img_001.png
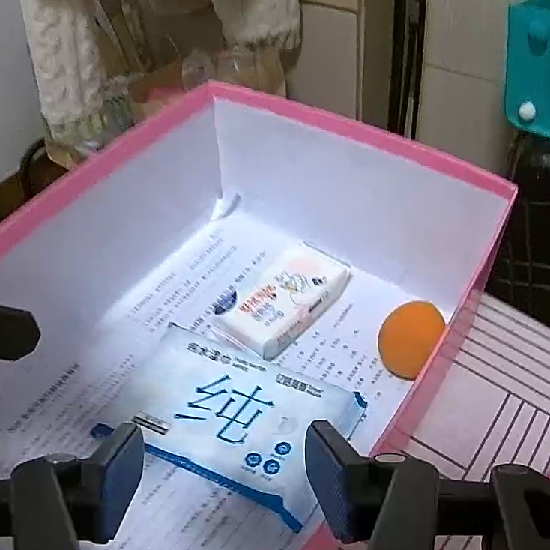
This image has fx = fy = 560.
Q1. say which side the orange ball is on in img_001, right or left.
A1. right

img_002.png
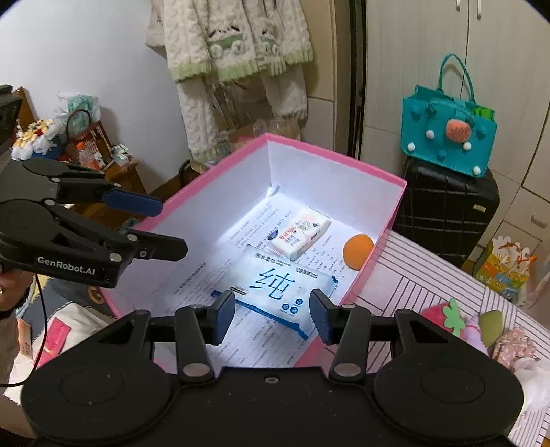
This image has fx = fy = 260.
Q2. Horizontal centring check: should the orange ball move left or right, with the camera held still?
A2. left

